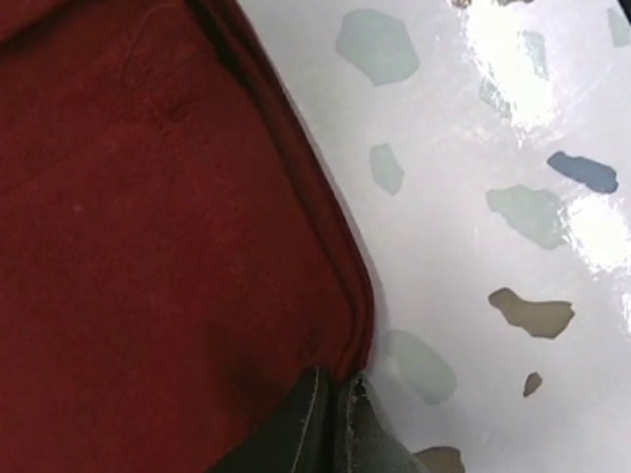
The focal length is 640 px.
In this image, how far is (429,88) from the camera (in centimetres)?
14.3

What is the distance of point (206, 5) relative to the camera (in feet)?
0.48

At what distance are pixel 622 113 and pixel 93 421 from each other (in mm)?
144

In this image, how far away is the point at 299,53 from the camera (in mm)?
148

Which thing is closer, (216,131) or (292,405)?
(292,405)

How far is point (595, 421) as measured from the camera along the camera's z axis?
142 mm

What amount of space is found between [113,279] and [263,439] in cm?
7.1

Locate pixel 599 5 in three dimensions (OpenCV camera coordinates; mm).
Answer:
(62, -50, 136)

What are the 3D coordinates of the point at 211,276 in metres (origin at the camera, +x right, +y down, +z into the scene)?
(-0.024, 0.009, 0.150)

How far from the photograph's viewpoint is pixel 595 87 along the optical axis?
13.7 centimetres

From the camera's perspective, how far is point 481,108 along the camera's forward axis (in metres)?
0.14

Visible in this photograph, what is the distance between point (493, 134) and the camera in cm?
14.2

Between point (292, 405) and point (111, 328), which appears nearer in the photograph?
point (292, 405)

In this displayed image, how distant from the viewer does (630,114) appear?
13.6cm

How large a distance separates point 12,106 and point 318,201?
7.4cm

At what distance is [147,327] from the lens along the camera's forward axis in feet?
0.51

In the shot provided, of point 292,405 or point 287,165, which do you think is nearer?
point 292,405

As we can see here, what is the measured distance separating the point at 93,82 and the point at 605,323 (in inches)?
5.06

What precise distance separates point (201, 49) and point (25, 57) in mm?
42

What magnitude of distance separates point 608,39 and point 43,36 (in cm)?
12.6

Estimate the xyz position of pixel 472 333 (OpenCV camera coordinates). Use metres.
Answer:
(0.037, 0.023, 0.146)
